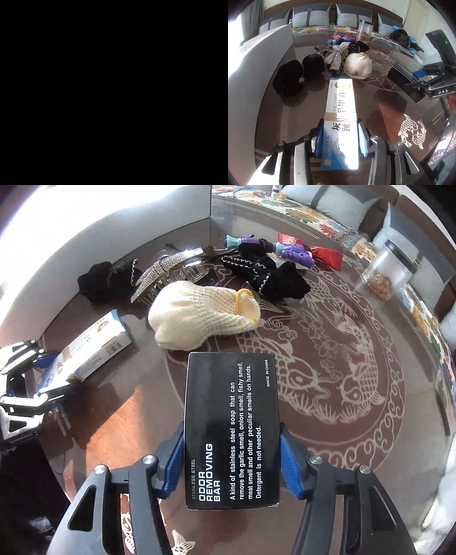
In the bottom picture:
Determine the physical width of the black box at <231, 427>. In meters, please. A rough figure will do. About 0.06m across.
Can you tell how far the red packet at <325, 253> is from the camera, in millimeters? Its depth is about 213mm.
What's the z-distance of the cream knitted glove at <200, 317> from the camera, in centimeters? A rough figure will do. I'd estimate 13cm.
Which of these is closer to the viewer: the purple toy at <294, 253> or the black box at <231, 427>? The black box, I think.
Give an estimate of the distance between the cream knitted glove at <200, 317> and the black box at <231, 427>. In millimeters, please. That's roughly 87mm.
